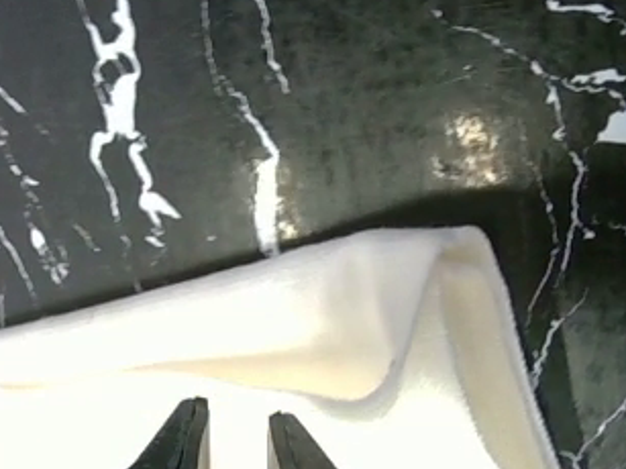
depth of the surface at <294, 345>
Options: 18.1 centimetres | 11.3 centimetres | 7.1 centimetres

18.1 centimetres

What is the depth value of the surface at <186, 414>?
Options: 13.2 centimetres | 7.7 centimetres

13.2 centimetres

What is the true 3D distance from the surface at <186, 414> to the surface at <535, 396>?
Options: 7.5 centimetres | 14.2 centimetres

7.5 centimetres

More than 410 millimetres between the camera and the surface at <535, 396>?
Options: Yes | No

No

